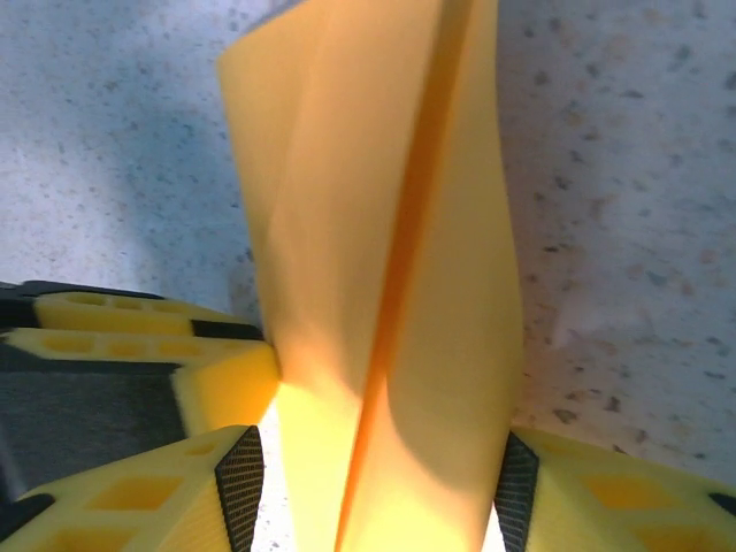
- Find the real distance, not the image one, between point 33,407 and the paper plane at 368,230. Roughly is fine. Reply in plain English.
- I'd say 7 cm.
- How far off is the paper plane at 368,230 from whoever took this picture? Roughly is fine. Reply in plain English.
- The paper plane at 368,230 sits about 10 cm away.
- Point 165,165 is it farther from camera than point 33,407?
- yep
